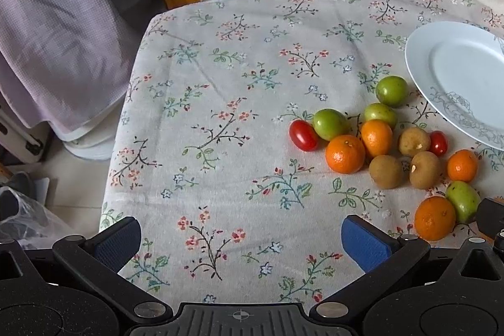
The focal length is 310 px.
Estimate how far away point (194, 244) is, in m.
0.229
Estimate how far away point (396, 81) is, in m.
0.262
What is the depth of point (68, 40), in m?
0.477
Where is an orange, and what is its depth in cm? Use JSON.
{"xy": [344, 154], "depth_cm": 23.1}
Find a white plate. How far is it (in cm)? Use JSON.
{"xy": [473, 77], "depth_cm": 27.8}
